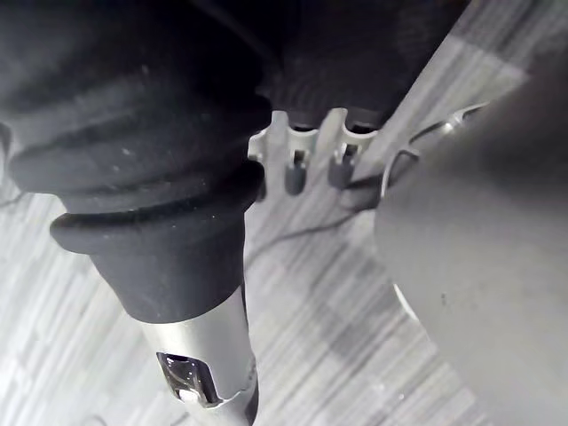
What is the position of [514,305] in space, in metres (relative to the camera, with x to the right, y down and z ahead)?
(0.083, 0.029, 0.092)

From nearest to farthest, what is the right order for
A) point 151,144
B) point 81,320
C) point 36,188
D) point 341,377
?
point 36,188 → point 151,144 → point 341,377 → point 81,320

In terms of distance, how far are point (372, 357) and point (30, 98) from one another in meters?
0.65

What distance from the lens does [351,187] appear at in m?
0.58

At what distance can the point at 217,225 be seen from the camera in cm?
9.9

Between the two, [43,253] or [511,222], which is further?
[43,253]

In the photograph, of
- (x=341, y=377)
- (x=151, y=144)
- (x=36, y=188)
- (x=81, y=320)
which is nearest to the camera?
(x=36, y=188)

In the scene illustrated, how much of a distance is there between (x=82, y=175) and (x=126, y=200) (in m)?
0.01

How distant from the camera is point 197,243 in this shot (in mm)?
101

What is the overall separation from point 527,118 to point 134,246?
0.654 feet

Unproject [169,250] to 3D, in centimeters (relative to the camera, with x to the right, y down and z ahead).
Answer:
(-3.9, 1.0, 9.6)

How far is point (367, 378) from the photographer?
568 mm

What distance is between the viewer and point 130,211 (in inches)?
3.32

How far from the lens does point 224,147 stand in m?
0.09

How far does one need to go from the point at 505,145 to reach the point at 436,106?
470 millimetres

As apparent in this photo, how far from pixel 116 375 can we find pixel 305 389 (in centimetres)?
55.7

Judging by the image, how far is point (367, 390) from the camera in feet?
1.86

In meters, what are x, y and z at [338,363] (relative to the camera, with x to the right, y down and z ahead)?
(0.134, 0.306, 0.585)

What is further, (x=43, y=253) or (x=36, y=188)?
(x=43, y=253)

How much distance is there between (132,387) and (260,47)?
939mm

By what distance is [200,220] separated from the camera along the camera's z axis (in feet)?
0.32

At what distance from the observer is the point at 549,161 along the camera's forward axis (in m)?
0.12

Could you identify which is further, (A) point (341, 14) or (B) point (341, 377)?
(B) point (341, 377)
